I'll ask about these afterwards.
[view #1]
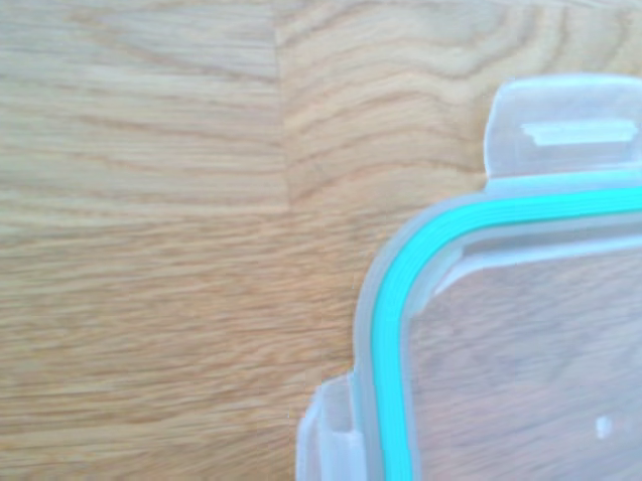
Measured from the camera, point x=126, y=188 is thirteen centimetres away.
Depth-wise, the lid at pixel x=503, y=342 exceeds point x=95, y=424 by three centimetres.
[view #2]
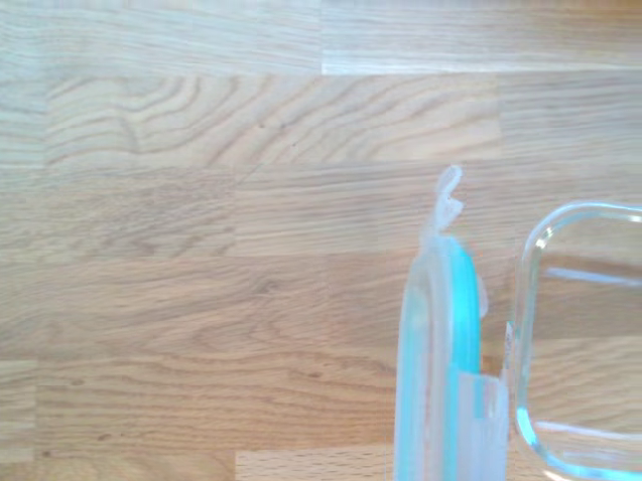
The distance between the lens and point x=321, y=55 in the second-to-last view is fifteen centimetres.
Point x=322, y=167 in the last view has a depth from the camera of thirty-three centimetres.
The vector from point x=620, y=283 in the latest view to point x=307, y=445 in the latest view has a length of nineteen centimetres.
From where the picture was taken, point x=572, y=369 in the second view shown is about thirty-two centimetres away.
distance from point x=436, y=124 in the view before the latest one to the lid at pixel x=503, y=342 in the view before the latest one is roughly six centimetres
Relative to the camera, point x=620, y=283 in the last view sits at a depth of thirty-three centimetres.
